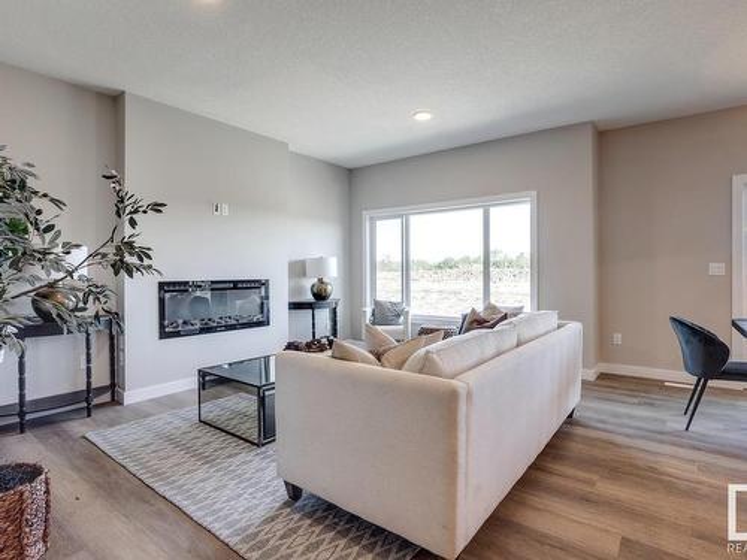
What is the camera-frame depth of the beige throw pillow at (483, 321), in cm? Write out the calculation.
Edge pixels: (462, 323), (508, 314)
Real size parallel to the image plane ≈ 38.0 cm
Size in pixels = sqrt((508 - 462)^2 + (323 - 314)^2) = 47 px
Focal length ≈ 420 px
Depth = focal length * real size / size in pixels = 420 * 38.0 / 47 = 339.6 cm
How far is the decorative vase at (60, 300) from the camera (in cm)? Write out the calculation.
Edge pixels: (31, 305), (76, 305)
Real size parallel to the image plane ≈ 30.8 cm
Size in pixels = 76 - 31 = 45 px
Depth = focal length * real size / size in pixels = 420 * 30.8 / 45 = 287.5 cm
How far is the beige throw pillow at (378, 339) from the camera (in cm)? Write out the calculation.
Edge pixels: (365, 324), (393, 347)
Real size parallel to the image plane ≈ 19.1 cm
Size in pixels = sqrt((393 - 365)^2 + (347 - 324)^2) = 36 px
Depth = focal length * real size / size in pixels = 420 * 19.1 / 36 = 222.8 cm
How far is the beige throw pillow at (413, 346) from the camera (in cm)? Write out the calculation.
Edge pixels: (385, 367), (440, 330)
Real size parallel to the image plane ≈ 30.5 cm
Size in pixels = sqrt((440 - 385)^2 + (367 - 330)^2) = 66 px
Depth = focal length * real size / size in pixels = 420 * 30.5 / 66 = 194.1 cm
